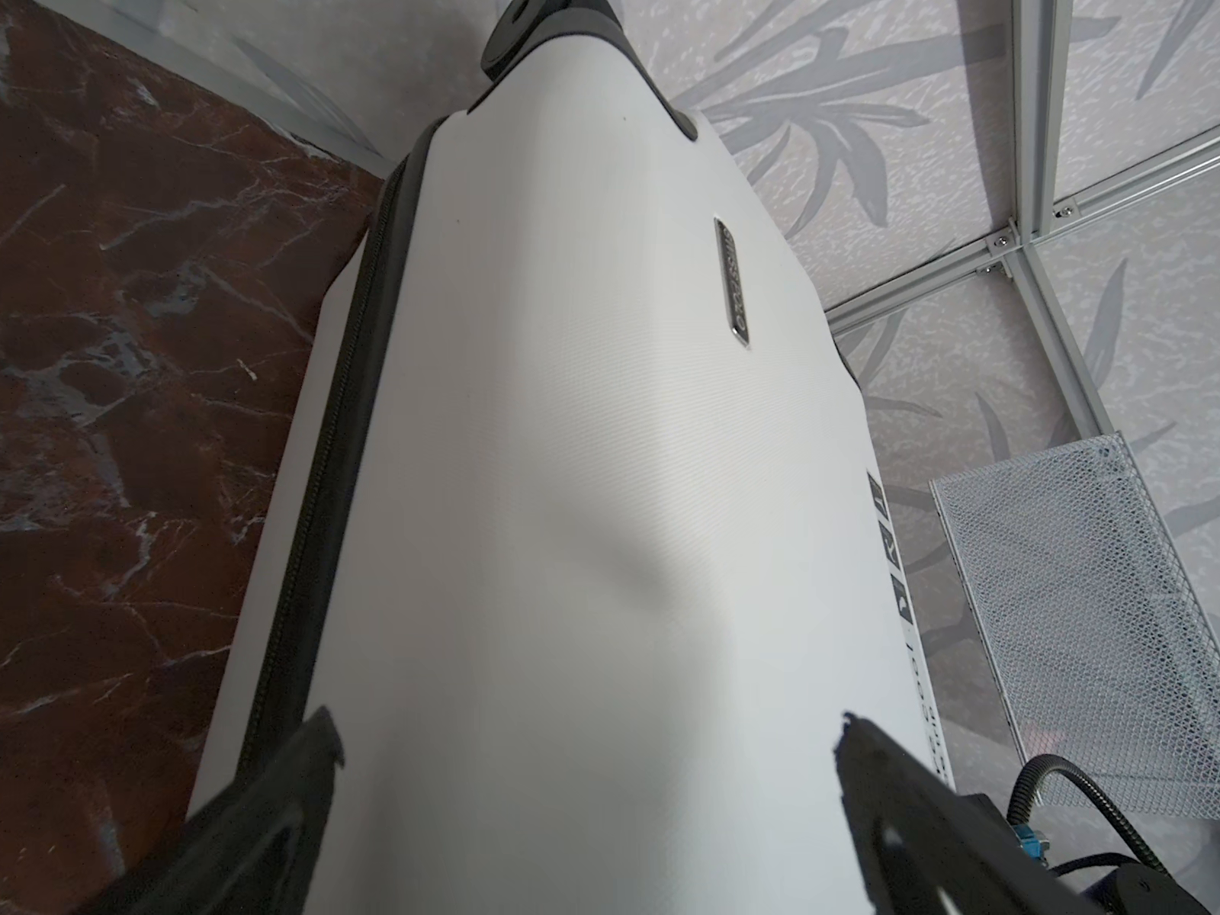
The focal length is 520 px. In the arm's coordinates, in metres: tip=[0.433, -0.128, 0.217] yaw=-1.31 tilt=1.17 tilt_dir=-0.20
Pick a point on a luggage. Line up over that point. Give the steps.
Luggage: pixel (581, 595)
Going straight down, the gripper lands at: (226, 761)
Offset right in the image ≈ 0.010 m
Offset up in the image ≈ 0.030 m
Image right, in the arm's axes = (cos(yaw), sin(yaw)) = (cos(-1.31), sin(-1.31)) = (0.258, -0.966)
Image up, in the arm's axes = (-sin(yaw), cos(yaw)) = (0.966, 0.258)
Move = offset right × image right + offset up × image up = 0.010 × (0.258, -0.966) + 0.030 × (0.966, 0.258) = (0.032, -0.002) m
Goal = tip + move = (0.433, -0.128) + (0.032, -0.002) = (0.465, -0.130) m
Length of the move = √(0.032² + (-0.002)²) = 0.032 m
Already lined up (within 0.02 m)? 0.032 ≥ 0.02, so no
